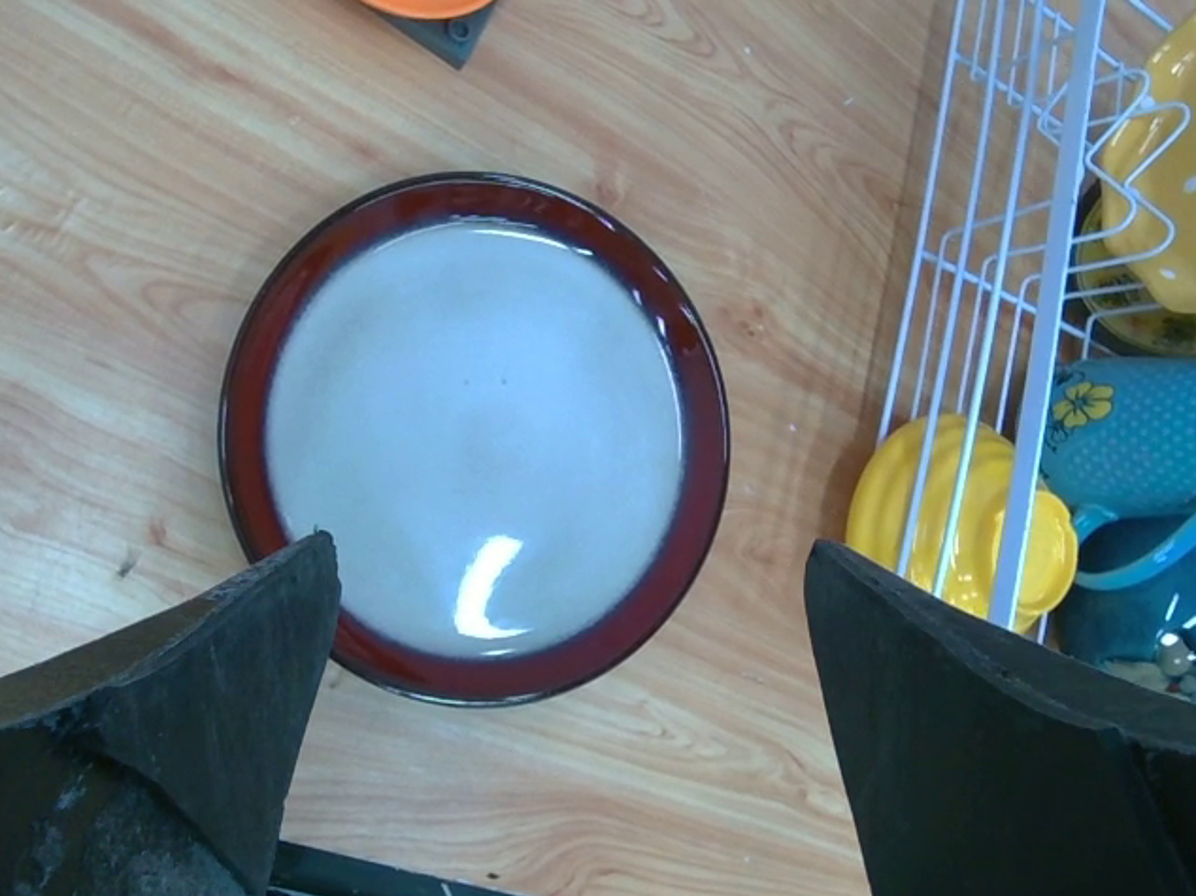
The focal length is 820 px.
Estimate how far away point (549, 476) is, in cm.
33.5
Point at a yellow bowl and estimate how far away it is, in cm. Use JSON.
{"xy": [883, 495], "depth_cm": 37.9}
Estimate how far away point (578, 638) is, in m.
0.332
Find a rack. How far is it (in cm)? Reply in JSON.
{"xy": [1044, 76], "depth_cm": 48.1}
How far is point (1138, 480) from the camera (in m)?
0.375
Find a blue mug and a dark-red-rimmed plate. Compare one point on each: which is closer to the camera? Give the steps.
Blue mug: pixel (1183, 438), depth ≈ 36.0 cm
Dark-red-rimmed plate: pixel (472, 404), depth ≈ 32.1 cm
Depths: 32.1 < 36.0
Closer: dark-red-rimmed plate
